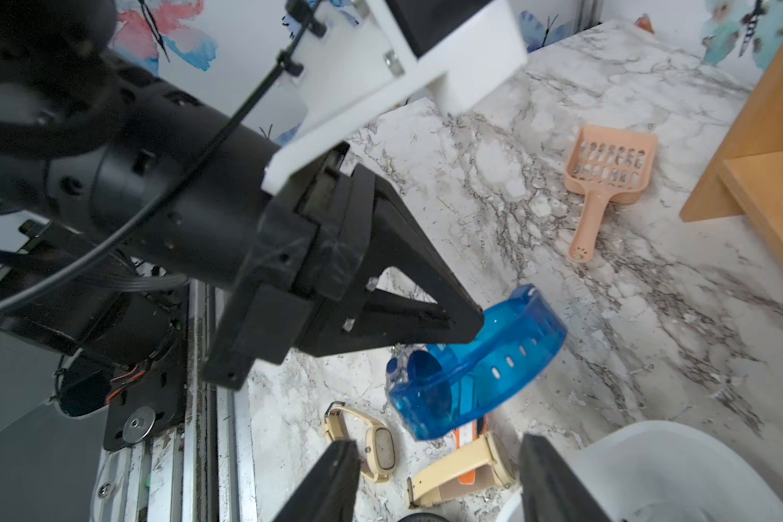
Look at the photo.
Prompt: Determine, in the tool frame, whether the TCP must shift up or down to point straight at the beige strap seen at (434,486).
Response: Move the gripper down.

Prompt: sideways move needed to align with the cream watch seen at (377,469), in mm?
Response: I'd say 39mm to the left.

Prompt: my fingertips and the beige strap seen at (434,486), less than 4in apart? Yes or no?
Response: No.

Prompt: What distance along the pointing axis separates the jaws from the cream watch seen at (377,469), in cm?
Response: 10.0cm in the pointing direction.

